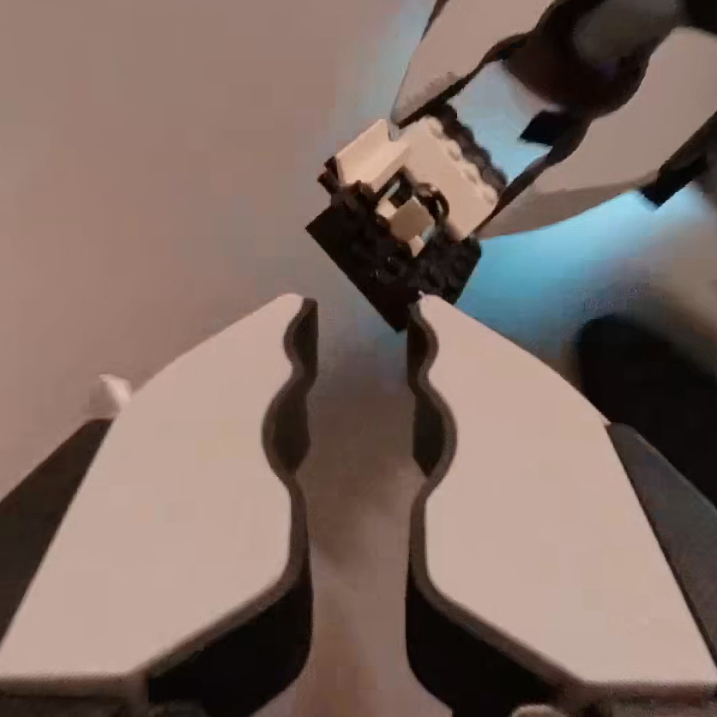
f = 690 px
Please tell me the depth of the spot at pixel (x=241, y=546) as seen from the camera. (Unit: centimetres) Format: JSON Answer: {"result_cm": 7.6}
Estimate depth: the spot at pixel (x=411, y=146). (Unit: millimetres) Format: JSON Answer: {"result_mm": 182}
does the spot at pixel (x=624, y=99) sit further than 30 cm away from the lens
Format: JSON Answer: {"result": false}
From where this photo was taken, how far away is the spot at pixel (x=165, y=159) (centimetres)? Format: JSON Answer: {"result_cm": 24.0}
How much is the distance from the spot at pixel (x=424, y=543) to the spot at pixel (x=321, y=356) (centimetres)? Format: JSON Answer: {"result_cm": 16.2}
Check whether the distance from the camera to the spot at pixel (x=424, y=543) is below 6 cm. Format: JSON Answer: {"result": false}
